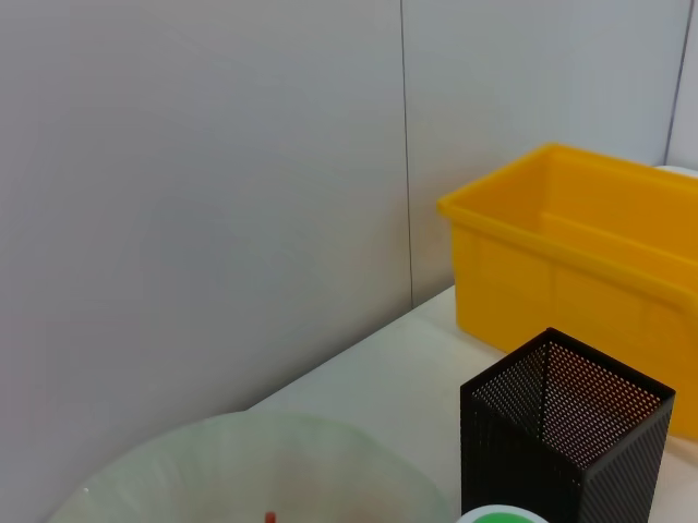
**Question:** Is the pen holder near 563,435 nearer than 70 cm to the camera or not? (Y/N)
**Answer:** Y

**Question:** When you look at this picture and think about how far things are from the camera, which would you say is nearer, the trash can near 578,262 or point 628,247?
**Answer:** The trash can near 578,262 is nearer the lens.

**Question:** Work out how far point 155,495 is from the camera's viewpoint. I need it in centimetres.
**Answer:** Looks like 37.5 cm.

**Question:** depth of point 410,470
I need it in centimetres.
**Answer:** Depth: 36.3 cm.

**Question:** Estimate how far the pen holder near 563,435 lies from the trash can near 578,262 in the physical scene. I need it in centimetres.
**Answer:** That's roughly 10.4 cm.

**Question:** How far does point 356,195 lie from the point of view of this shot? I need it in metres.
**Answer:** Close to 0.501 m.

